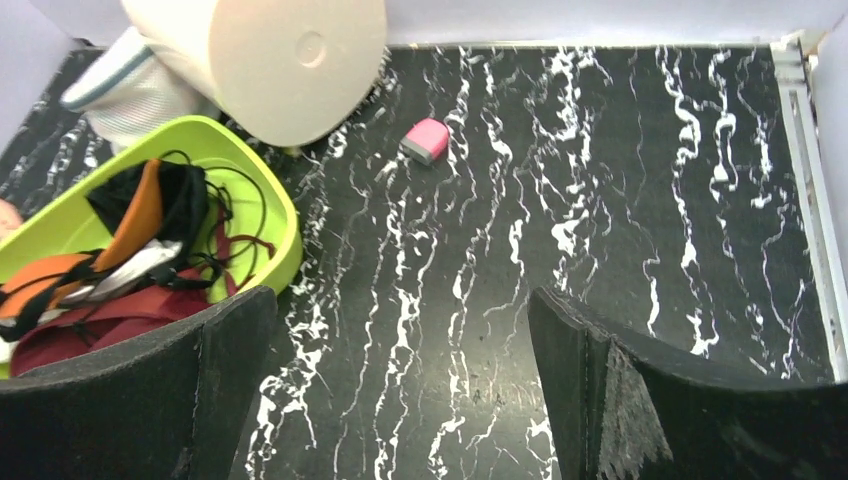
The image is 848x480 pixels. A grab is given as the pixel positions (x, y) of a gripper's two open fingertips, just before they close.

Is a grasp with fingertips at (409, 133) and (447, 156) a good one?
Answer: Yes

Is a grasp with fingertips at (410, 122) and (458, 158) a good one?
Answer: Yes

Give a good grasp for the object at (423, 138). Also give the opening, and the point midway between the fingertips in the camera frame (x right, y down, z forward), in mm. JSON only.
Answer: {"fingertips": [[409, 165], [449, 126]], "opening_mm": 75, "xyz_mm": [7, -124, 548]}

